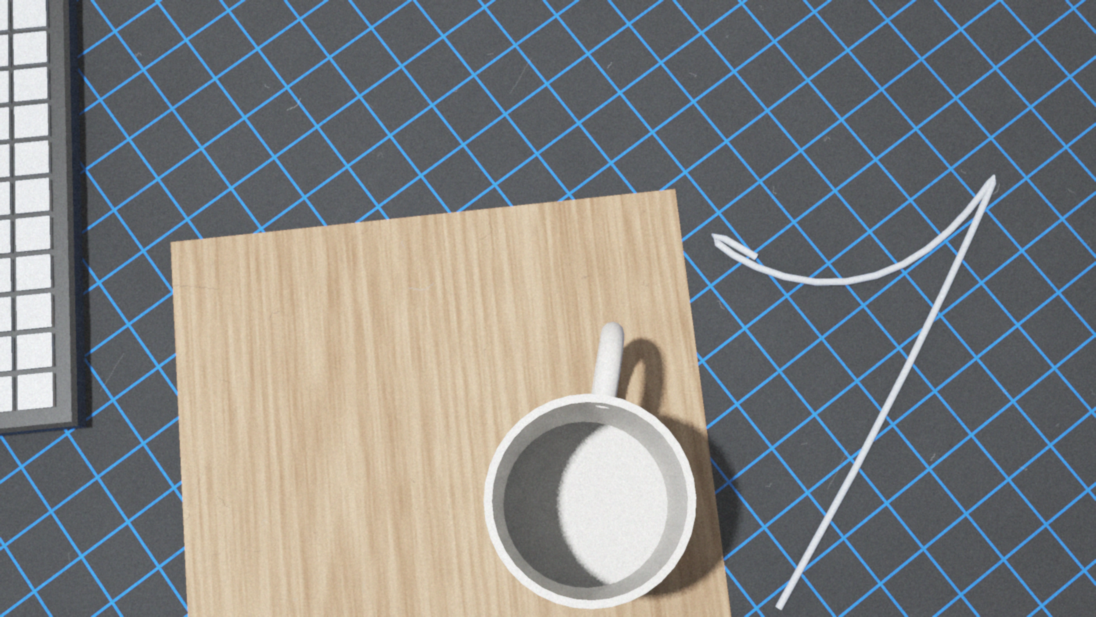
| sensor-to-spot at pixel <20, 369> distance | 54.1 cm |
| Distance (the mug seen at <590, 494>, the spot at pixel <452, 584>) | 7.6 cm |
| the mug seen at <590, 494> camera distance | 53.7 cm |
